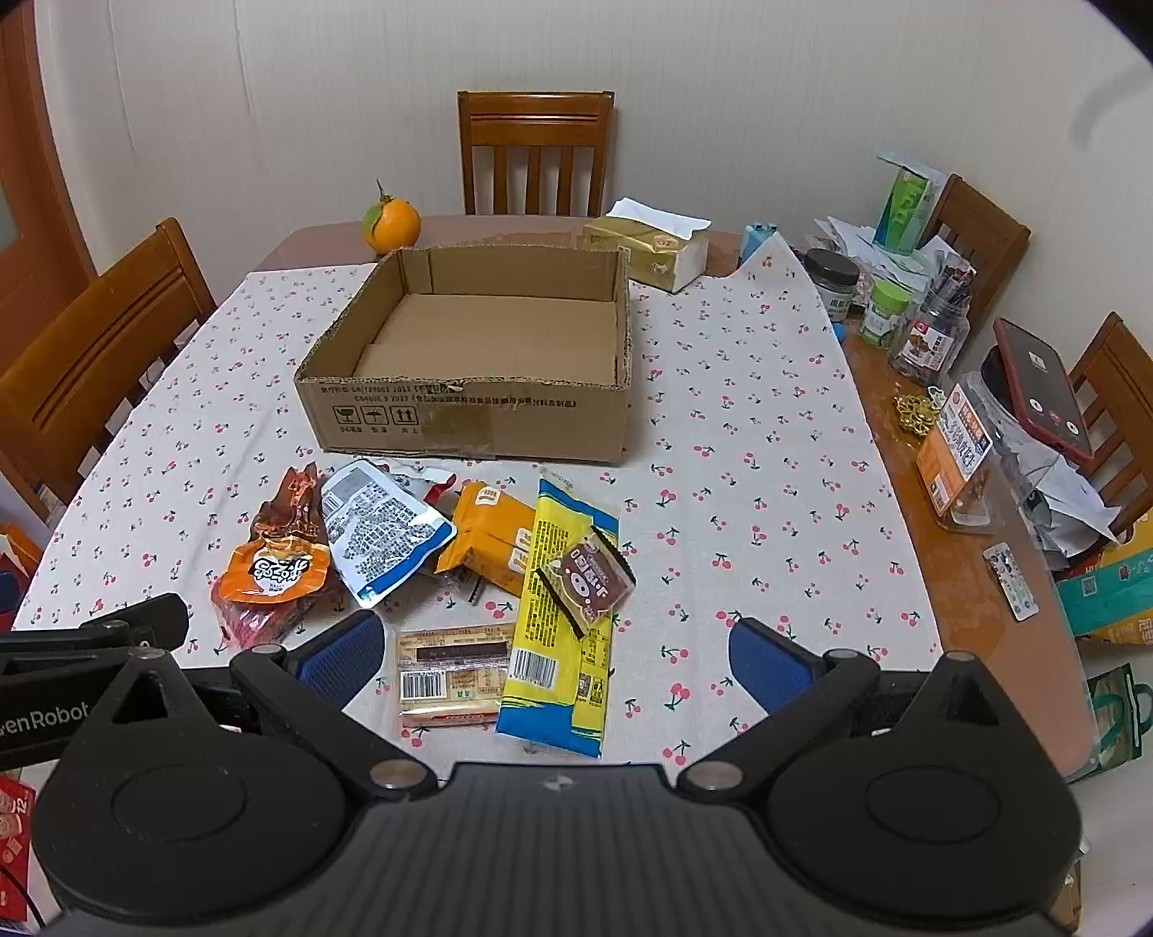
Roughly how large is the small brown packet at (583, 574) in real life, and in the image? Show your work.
Actual size: about 4.8 cm
Edges: (565, 550), (612, 612)
Size in the image = sqrt((612 - 565)^2 + (612 - 550)^2) = 78 px
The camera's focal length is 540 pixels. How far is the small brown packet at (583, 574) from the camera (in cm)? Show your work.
Depth = focal length * actual size / size in the image = 540 * 4.8 / 78 = 33.2 cm
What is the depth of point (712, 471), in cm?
40.9
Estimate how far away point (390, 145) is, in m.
1.163
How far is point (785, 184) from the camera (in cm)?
117.8
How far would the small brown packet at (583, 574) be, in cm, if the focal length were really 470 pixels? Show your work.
Depth = focal length * actual size / size in the image = 470 * 4.8 / 78 = 28.9 cm
